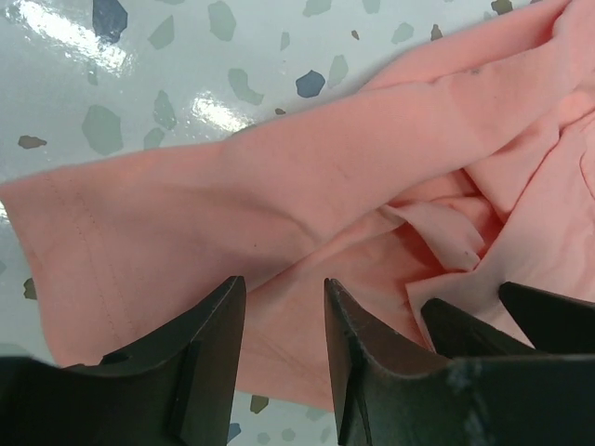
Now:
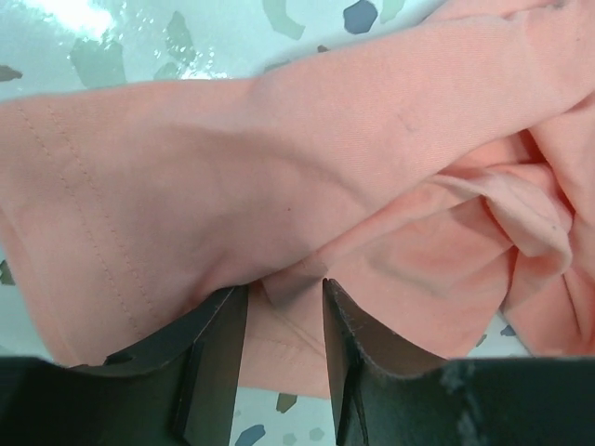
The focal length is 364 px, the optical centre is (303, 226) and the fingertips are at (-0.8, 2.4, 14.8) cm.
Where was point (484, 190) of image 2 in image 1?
[412, 222]
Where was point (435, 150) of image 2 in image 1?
[368, 193]
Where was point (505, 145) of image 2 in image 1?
[449, 181]
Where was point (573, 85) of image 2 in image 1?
[492, 134]
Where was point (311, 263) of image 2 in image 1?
[274, 286]
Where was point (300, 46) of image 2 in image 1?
[261, 110]
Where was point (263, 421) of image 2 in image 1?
[238, 420]
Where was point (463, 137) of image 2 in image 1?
[391, 181]
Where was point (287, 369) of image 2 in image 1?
[259, 374]
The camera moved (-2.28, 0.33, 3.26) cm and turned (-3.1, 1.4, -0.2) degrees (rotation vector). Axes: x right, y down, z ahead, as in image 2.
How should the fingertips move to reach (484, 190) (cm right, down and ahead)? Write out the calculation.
Same point in image 1: (412, 222)
Lens distortion: small
Without the rotation = (412, 222) rotated by (3.1, -1.4, 0.2) degrees = (403, 203)
Shift in x = 403 - 484 = -81 px
Pixels from centre = 403 - 303 = 100 px
Depth = (focal length · move right - pixels from centre · move ahead) / shift = (364 · (-2.28) - 100 · 3.26) / (-81) = (-829.92 - 326) / (-81) = -1155.92 / (-81) = 14.3 cm
Right of the camera = (x - centre x) · depth / focal length = (484 - 303) · 14.3 / 364 = 7.1 cm
Down from the camera = (y - centre y) · depth / focal length = (190 - 226) · 14.3 / 364 = -1.4 cm
Offset = (right, down, depth) - fingertips = (7.1, -1.4, 14.3) - (-0.8, 2.4, 14.8) = (7.9, -3.8, -0.5) cm
Between the fingers? no
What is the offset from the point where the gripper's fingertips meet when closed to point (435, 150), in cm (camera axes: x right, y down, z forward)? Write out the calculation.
Same point in image 1: (368, 193)
Lens distortion: small
Without the rotation = (368, 193) rotated by (3.1, -1.4, 0.2) degrees = (359, 173)
Shift in x = 359 - 435 = -76 px
Pixels from centre = 359 - 303 = 56 px
Depth = (focal length · move right - pixels from centre · move ahead) / shift = (364 · (-2.28) - 56 · 3.26) / (-76) = (-829.92 - 182.56) / (-76) = -1012.48 / (-76) = 13.3 cm
Right of the camera = (x - centre x) · depth / focal length = (435 - 303) · 13.3 / 364 = 4.8 cm
Down from the camera = (y - centre y) · depth / focal length = (150 - 226) · 13.3 / 364 = -2.8 cm
Offset = (right, down, depth) - fingertips = (4.8, -2.8, 13.3) - (-0.8, 2.4, 14.8) = (5.6, -5.2, -1.5) cm
Between the fingers? no
